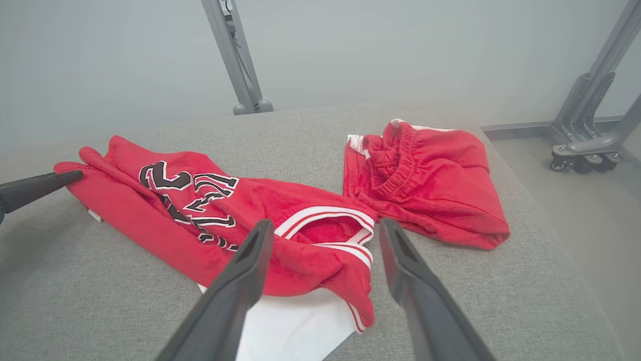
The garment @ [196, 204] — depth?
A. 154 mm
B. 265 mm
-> B. 265 mm
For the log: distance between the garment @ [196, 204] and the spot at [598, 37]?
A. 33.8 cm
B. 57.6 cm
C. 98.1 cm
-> C. 98.1 cm
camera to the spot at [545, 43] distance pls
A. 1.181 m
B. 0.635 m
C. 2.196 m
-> B. 0.635 m
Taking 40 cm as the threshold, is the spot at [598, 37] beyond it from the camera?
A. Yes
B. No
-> A. Yes
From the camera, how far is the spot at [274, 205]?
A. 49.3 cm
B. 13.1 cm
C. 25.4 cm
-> C. 25.4 cm
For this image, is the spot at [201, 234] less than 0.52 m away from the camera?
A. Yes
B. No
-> A. Yes
